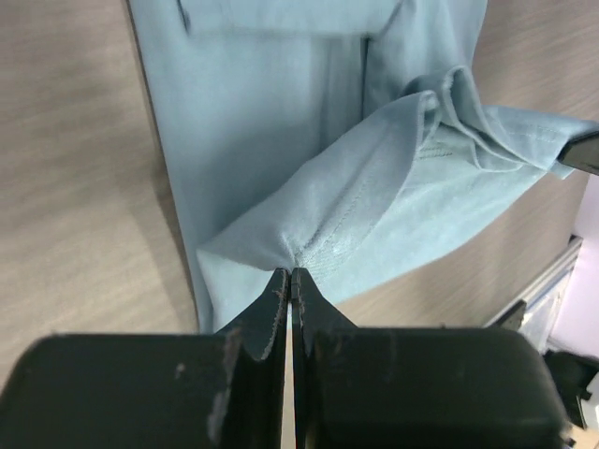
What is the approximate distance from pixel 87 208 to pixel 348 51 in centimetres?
16.6

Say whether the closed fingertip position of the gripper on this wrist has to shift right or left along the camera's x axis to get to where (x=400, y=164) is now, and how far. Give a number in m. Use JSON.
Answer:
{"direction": "right", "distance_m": 0.054}

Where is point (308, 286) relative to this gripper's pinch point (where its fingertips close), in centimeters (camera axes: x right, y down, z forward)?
(0.6, 0.1, -3.0)

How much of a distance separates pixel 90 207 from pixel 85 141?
0.100 feet

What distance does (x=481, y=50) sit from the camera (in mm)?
299

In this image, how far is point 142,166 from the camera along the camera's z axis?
17.8cm

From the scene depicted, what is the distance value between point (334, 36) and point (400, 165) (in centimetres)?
8.6

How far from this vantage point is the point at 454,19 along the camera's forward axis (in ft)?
0.817

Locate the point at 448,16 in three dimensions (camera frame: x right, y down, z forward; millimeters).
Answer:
(96, -135, 234)

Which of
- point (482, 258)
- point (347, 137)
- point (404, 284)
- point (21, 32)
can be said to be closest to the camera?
point (21, 32)

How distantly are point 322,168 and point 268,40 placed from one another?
0.073 metres

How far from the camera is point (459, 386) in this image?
0.101ft

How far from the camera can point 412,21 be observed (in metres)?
0.220

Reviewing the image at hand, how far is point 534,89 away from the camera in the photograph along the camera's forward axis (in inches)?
14.76

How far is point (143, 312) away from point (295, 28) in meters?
0.177

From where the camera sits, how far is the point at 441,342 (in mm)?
33

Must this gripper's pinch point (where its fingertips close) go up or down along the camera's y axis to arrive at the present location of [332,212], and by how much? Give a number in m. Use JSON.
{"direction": "up", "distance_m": 0.025}

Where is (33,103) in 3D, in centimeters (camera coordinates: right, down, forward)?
(-10.6, -4.9, 14.4)

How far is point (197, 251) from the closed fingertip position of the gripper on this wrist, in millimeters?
75

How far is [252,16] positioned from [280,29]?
0.017m

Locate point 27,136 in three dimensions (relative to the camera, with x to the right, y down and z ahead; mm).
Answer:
(-111, -37, 147)

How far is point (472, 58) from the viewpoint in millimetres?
296

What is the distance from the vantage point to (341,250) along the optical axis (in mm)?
188

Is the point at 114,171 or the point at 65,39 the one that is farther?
the point at 114,171

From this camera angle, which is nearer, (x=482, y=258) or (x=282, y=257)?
(x=282, y=257)

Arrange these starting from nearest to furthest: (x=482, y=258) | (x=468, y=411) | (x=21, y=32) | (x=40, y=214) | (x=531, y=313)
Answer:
(x=468, y=411), (x=21, y=32), (x=40, y=214), (x=482, y=258), (x=531, y=313)
